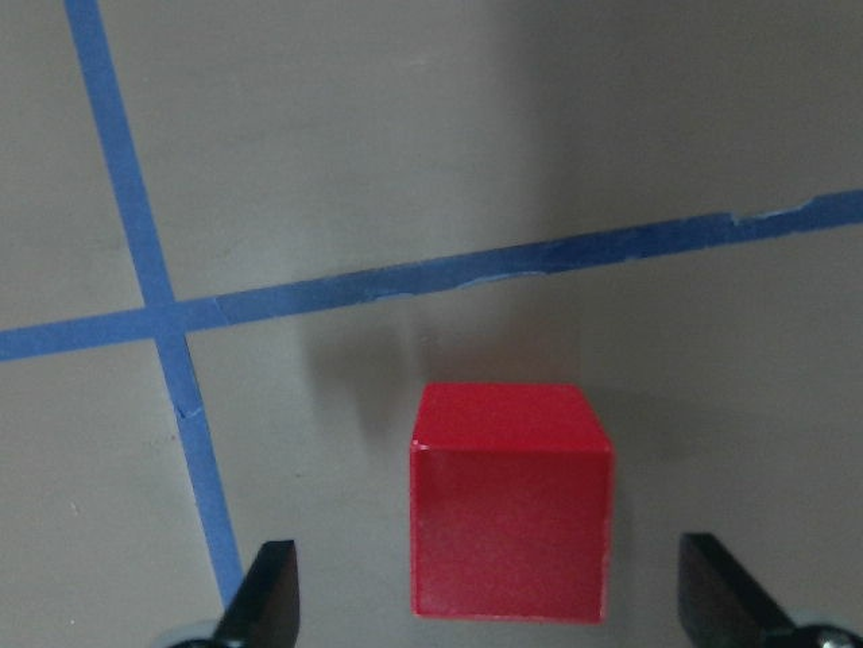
Q1. Depth reading at the red block @ 510,459? Use a full sentence.
A1. The z-distance from the camera to the red block @ 510,459 is 0.147 m.

Q2. Shift needed to aim at the red block @ 510,459, excluding any forward motion? Use a full sentence.
A2. Relative to where the gripper currently aims, the red block @ 510,459 lies 0.005 m right and 0.027 m up.

